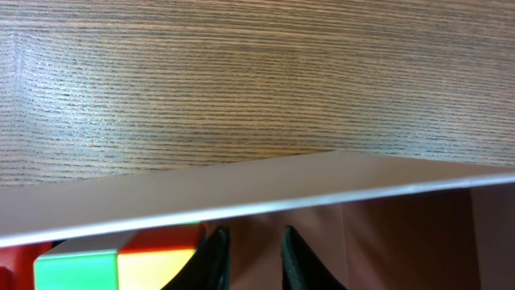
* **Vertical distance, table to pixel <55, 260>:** 1.9 inches.
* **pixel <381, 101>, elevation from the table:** 0.0 inches.
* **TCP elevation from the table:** 1.7 inches.
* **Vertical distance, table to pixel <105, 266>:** 2.0 inches.
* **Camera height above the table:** 5.4 inches.
